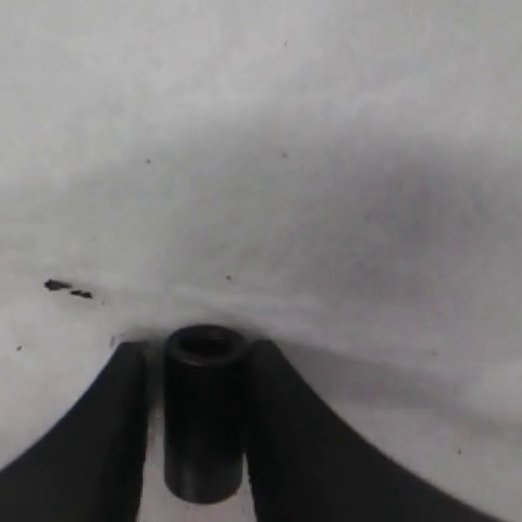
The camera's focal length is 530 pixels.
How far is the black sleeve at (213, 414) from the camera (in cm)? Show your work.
Actual size ≈ 1.7 cm
Edge pixels: (164, 411), (242, 417)
Apparent size = sqrt((242 - 164)^2 + (417 - 411)^2) = 78 px
Depth = focal length * actual size / apparent size = 530 * 1.7 / 78 = 11.6 cm
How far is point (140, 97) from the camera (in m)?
0.109
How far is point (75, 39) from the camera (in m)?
0.106
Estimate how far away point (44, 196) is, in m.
0.115
